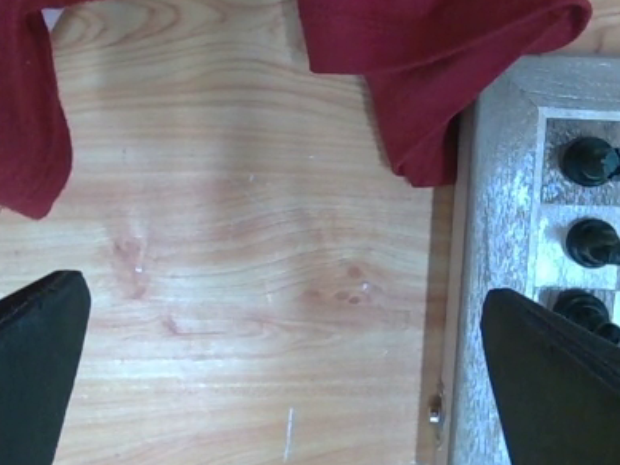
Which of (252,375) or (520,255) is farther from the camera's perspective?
(252,375)

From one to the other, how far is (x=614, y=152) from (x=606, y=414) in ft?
0.50

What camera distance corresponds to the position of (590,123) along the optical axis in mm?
247

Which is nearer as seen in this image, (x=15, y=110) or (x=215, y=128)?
(x=15, y=110)

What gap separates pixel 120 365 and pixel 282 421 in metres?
0.07

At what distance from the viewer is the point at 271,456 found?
11.42 inches

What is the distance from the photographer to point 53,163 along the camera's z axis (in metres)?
0.15

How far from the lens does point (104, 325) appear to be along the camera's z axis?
283mm

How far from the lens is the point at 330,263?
0.919 feet

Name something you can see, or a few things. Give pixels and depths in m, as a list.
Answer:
- shirt hem [426,11]: 0.239 m

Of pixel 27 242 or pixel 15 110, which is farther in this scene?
pixel 27 242

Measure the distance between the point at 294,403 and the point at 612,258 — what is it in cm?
13.7

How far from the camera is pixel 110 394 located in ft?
0.94

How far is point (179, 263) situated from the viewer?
0.918 ft

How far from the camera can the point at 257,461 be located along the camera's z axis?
0.29 metres

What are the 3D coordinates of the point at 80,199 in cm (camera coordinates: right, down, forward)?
(-9.4, -1.3, 27.7)

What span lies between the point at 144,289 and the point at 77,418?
2.47 inches

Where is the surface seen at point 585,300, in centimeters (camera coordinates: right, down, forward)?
(9.8, 2.4, 24.9)
